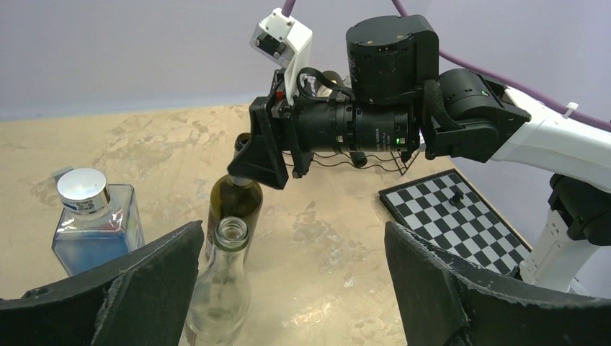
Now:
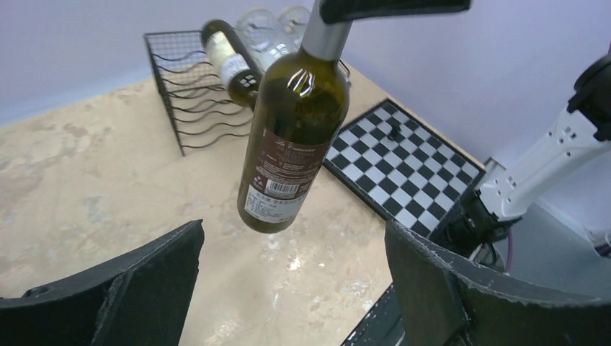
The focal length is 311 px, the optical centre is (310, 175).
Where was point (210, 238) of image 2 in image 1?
[283, 239]
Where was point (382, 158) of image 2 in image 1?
[441, 217]
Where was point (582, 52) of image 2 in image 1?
out of view
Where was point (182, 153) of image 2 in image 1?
hidden
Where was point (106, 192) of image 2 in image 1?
[213, 178]
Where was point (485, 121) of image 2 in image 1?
[546, 211]
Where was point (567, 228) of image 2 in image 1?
out of view
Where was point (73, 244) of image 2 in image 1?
[181, 210]
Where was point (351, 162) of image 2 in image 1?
[413, 213]
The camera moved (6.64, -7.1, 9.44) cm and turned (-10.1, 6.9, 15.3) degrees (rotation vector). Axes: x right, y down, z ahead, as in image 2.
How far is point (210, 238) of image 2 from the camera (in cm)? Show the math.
In image 1: (283, 239)
Lens distortion: small
Without the rotation = (283, 239) rotated by (10.1, -6.9, -15.3) degrees = (257, 194)
Parallax in x = 257 − 210 = 47 px
Pixels from centre = 257 − 310 = -53 px
Depth = (focal length × move right − pixels from centre × move ahead) / parallax = (311 × 6.64 − (-53) × 9.44) / 47 = (2065.04 − (-500.32)) / 47 = 2565.36 / 47 = 54.6 cm
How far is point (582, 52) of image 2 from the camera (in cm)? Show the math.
In image 1: out of view, so can't triangulate
Estimated depth ≈ 57.7 cm
